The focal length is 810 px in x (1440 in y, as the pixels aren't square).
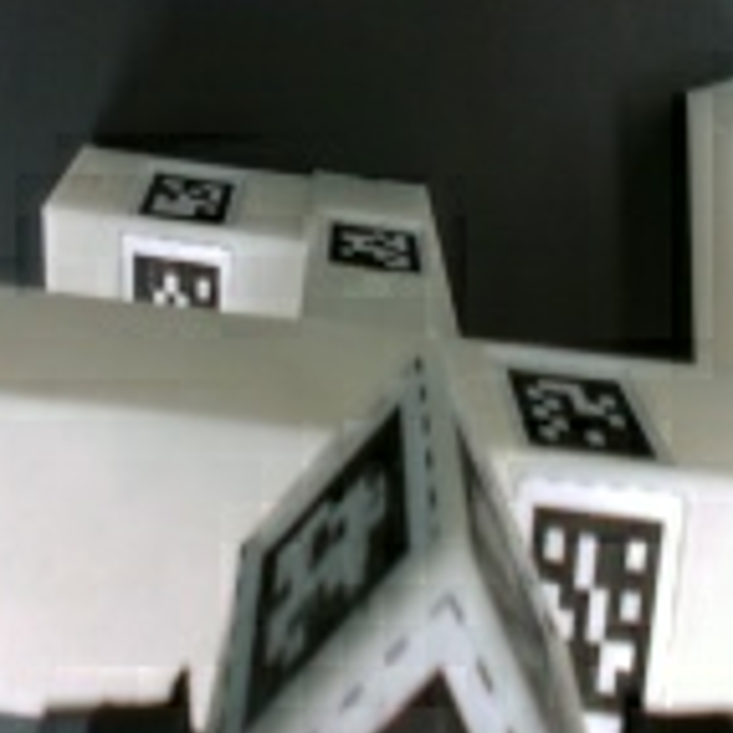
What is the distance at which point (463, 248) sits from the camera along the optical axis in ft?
0.71

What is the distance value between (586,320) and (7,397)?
0.15 metres

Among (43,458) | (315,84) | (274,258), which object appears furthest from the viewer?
(315,84)

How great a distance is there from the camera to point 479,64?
209 millimetres

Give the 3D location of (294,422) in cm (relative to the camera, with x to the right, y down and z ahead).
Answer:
(-1.1, 0.5, 12.4)

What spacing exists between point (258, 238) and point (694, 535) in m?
0.10

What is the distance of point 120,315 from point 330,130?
0.273ft

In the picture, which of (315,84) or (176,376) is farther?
(315,84)

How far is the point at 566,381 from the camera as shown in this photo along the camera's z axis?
14.4 centimetres

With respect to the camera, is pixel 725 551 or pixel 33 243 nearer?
pixel 725 551

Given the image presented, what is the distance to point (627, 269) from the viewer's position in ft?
0.72

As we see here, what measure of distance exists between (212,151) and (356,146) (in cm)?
3.8

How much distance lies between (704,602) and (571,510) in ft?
0.08

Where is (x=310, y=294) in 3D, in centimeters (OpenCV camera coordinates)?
(-1.1, -0.8, 16.0)

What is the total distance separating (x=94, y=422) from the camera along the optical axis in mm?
122

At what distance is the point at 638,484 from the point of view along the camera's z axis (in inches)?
4.97

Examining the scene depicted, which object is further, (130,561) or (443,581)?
(130,561)

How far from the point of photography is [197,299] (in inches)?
7.34

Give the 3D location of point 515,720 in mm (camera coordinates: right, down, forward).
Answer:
(13, 17, 70)

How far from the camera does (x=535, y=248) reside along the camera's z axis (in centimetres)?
21.8

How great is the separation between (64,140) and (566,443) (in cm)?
14.3

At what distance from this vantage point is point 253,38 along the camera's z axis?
8.14 inches

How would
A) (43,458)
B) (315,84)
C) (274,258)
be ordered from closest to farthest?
(43,458), (274,258), (315,84)
